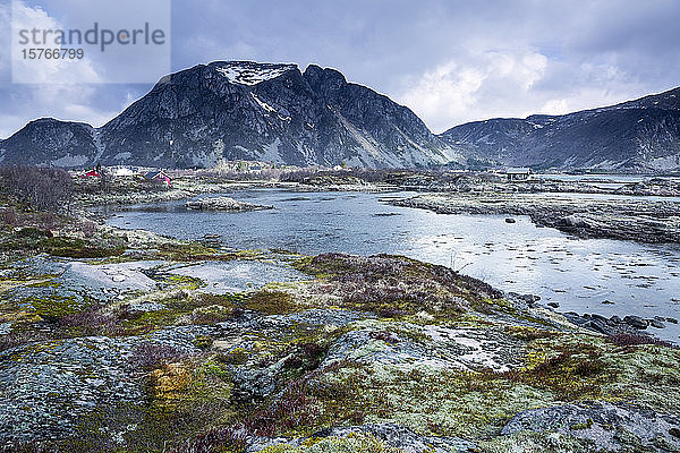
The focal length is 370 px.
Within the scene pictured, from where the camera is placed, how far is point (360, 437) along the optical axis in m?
6.17

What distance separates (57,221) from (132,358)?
170 feet

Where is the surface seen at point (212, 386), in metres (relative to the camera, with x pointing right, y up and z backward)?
(-3.61, -4.55, -10.55)

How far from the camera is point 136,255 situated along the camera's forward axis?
36.4 metres

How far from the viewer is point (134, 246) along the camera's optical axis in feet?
149

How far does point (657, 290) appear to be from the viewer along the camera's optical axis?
34531 mm

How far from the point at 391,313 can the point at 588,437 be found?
49.1 ft

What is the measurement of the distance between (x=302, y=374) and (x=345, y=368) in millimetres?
1859

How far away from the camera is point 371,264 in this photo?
34469 mm

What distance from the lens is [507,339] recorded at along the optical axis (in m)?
14.1

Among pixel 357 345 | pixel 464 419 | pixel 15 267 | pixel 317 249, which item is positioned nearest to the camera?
pixel 464 419

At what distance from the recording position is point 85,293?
65.0 feet

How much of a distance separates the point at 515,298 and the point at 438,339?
20.5 metres

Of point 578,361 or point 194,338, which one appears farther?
point 194,338

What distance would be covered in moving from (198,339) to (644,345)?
14.9 meters

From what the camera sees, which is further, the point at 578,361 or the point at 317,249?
the point at 317,249

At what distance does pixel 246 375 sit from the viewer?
1135 centimetres

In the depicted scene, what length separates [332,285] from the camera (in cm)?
2728

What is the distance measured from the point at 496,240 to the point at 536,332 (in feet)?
154

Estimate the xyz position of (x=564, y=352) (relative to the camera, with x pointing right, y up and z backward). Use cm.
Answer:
(704, -396, -1165)

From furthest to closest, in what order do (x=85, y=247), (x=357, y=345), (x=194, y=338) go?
(x=85, y=247)
(x=194, y=338)
(x=357, y=345)

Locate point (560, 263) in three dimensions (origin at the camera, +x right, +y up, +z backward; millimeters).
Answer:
(26585, -4442, -44875)

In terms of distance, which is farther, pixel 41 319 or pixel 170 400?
pixel 41 319
